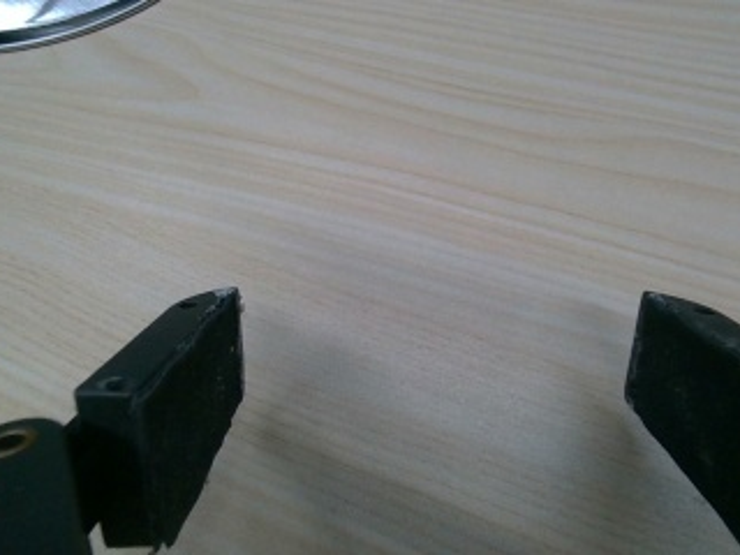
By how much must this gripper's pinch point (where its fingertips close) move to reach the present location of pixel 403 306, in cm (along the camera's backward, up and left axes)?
(-1.1, 0.1, 0.4)

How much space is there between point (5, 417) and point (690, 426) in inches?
5.40

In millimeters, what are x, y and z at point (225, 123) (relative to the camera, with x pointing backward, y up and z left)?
(-161, 49, 46)

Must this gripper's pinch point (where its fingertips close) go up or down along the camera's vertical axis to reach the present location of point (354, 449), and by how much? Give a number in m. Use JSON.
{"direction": "down", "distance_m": 0.028}

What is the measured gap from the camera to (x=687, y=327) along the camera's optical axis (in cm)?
7.8

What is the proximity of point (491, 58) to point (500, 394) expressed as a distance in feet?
0.391

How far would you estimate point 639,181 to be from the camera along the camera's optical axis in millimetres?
140

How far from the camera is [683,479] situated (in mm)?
99

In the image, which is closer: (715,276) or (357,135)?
(715,276)

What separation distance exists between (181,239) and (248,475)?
2.62 inches

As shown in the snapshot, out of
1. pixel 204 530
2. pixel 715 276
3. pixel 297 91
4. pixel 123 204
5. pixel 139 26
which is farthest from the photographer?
pixel 139 26

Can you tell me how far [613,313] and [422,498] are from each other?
63mm

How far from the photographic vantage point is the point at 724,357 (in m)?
0.071

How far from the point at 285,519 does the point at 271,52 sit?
152mm

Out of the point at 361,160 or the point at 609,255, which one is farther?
the point at 361,160

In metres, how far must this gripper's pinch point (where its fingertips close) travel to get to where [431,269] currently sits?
0.020

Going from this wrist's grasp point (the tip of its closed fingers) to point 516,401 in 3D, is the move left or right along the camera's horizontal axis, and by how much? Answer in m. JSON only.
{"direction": "right", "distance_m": 0.020}

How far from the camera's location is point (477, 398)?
110 millimetres

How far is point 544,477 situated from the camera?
10.1 centimetres

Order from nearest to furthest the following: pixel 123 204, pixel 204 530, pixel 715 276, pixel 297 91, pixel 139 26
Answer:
pixel 204 530 → pixel 715 276 → pixel 123 204 → pixel 297 91 → pixel 139 26

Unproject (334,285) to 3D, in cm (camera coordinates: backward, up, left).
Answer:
(-12.7, -0.2, 0.9)

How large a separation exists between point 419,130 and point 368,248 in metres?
0.047

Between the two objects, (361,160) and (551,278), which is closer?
(551,278)

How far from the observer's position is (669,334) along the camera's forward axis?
0.082m

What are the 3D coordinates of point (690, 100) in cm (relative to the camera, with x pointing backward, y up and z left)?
(-15.6, 5.6, -10.2)

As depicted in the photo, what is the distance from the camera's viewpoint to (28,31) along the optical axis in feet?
0.627

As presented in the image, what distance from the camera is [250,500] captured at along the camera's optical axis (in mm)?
102
